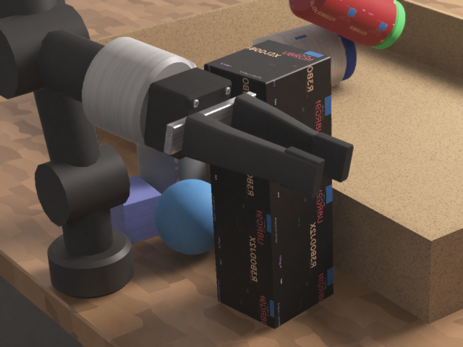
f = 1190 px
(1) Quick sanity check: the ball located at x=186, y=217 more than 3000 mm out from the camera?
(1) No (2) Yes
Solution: (1)
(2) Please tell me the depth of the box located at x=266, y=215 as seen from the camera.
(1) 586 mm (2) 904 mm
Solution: (2)
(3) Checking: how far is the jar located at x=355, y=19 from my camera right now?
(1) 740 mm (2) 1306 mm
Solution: (2)
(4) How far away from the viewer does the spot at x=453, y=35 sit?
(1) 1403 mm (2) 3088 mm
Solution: (1)
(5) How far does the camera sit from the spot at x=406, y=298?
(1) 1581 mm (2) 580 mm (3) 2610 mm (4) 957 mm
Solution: (4)
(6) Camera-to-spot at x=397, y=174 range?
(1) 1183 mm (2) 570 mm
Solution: (1)
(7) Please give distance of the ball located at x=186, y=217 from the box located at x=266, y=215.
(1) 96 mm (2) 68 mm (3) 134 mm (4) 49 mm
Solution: (3)
